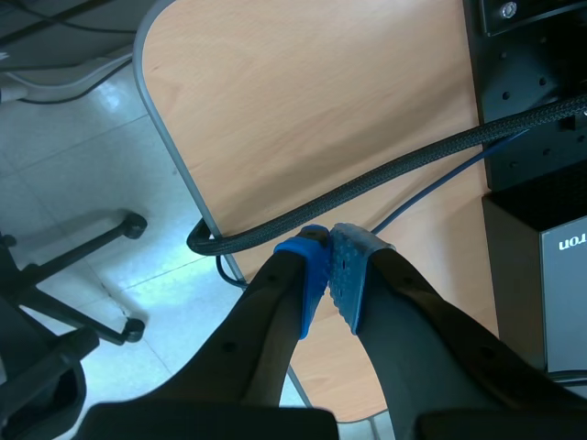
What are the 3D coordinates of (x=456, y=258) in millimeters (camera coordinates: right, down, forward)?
(157, 31, 353)

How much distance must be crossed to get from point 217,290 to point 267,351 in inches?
48.47

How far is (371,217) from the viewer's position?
0.33 metres

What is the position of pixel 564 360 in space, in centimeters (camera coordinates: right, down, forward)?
(23.6, 11.8, 31.4)

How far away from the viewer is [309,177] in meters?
0.30

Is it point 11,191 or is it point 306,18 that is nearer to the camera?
point 306,18

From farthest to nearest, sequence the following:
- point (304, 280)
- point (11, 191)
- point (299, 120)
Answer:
point (11, 191), point (299, 120), point (304, 280)

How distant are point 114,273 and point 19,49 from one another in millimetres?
808

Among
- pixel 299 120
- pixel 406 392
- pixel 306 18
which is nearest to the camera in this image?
pixel 406 392

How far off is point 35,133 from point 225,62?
98.8 centimetres

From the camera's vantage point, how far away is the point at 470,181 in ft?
1.04

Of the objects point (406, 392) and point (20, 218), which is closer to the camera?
point (406, 392)

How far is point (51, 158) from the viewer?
1.01 metres

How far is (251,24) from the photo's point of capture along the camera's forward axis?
9.93 inches

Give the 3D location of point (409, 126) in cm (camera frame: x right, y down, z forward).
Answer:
(9.2, -8.2, 29.3)

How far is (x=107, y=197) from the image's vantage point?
1.08 metres

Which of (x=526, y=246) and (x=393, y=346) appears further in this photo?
(x=526, y=246)

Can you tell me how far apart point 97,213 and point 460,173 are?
1.09 metres

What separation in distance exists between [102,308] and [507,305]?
128.2cm

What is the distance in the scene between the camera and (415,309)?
0.258 ft

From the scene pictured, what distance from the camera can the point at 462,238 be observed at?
344 mm

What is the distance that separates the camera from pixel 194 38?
0.830 feet

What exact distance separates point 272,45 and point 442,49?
5.04 inches
